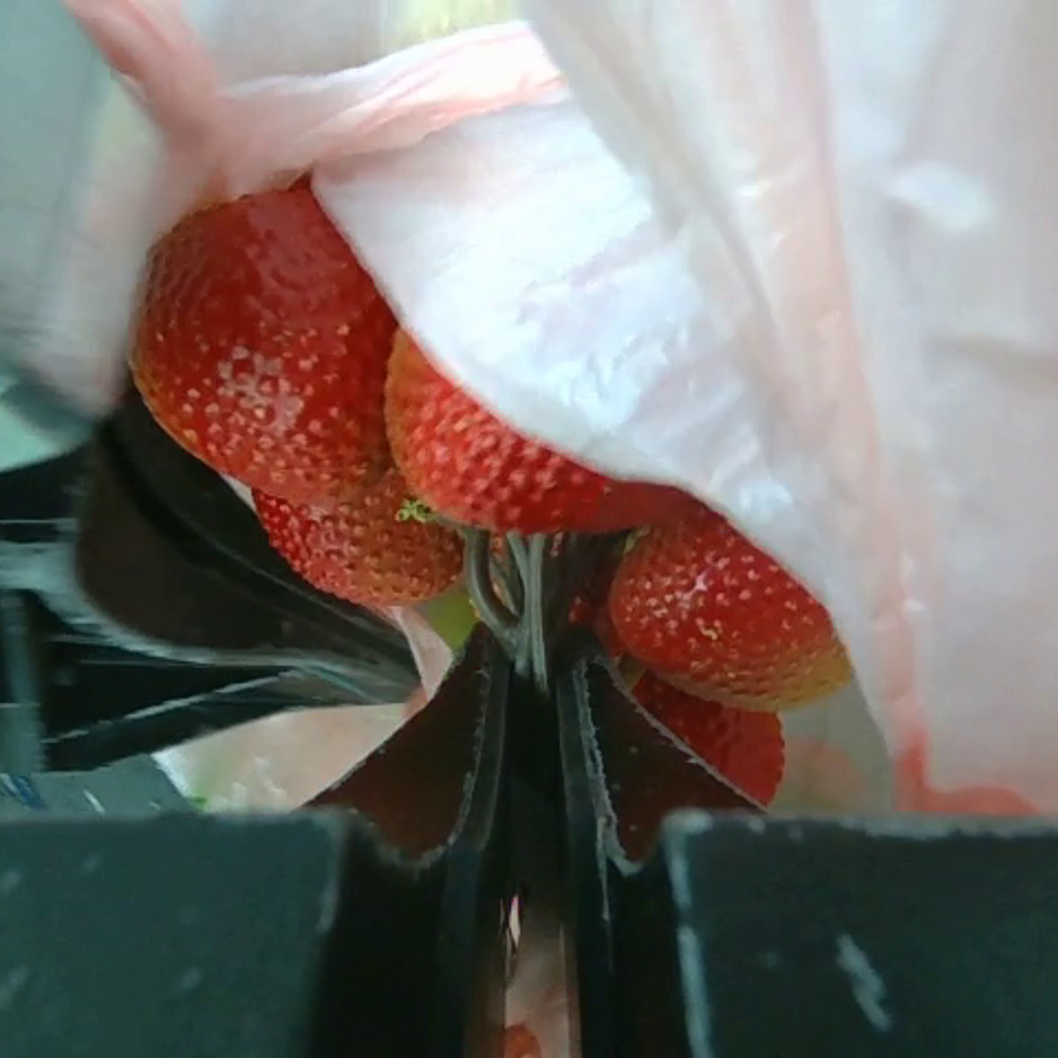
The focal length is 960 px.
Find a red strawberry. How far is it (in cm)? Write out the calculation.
Position in the image: (261, 318)
Endpoints: (257, 488), (271, 193)
Size in the image = √((271 − 257)² + (488 − 193)²) = 295 px
True size ≈ 3.6 cm
Depth = focal length × true size / size in the image = 960 × 3.6 / 295 = 11.7 cm
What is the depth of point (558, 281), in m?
0.103
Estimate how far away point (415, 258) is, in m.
0.108
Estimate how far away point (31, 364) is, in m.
0.079
